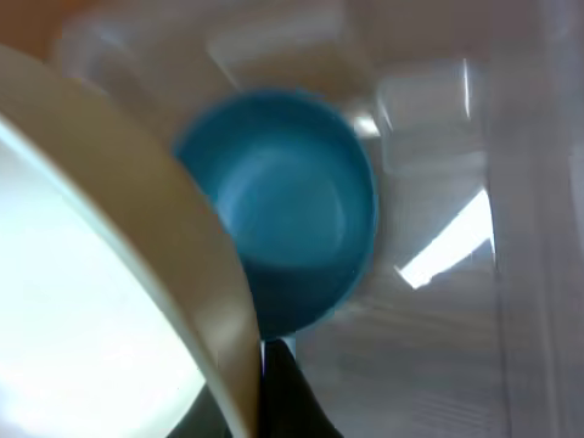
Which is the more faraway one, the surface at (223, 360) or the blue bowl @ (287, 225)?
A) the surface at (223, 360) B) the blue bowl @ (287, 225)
B
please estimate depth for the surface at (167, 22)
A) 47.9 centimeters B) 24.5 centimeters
B
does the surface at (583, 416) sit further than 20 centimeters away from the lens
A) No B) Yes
B
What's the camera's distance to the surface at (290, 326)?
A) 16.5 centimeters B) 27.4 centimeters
B
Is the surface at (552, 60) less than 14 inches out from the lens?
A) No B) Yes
B
